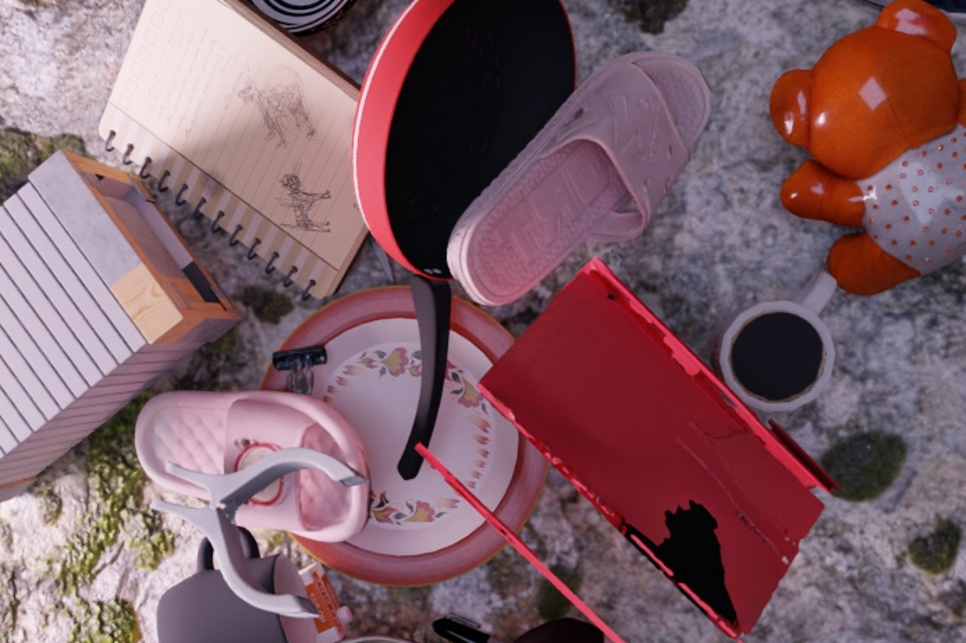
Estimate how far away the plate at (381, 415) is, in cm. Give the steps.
Opposite edges: (404, 285), (404, 586)
Physical size parallel to the image plane ≈ 23.1 cm
Size in pixels = 586 - 285 = 301 px
Focal length ≈ 1280 px
Depth = focal length * physical size / size in pixels = 1280 * 23.1 / 301 = 98.2 cm
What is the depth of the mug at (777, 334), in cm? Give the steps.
Opposite edges: (827, 273), (753, 408)
Physical size parallel to the image plane ≈ 10.8 cm
Size in pixels = sqrt((827 - 753)^2 + (408 - 273)^2) = 154 px
Depth = focal length * physical size / size in pixels = 1280 * 10.8 / 154 = 89.8 cm
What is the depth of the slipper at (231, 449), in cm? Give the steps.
Opposite edges: (134, 438), (369, 483)
Physical size parallel to the image plane ≈ 17.8 cm
Size in pixels = sqrt((369 - 134)^2 + (483 - 438)^2) = 239 px
Depth = focal length * physical size / size in pixels = 1280 * 17.8 / 239 = 95.3 cm
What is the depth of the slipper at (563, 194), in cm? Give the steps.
Opposite edges: (695, 66), (478, 304)
Physical size parallel to the image plane ≈ 21.9 cm
Size in pixels = sqrt((695 - 478)^2 + (304 - 66)^2) = 322 px
Depth = focal length * physical size / size in pixels = 1280 * 21.9 / 322 = 87.1 cm
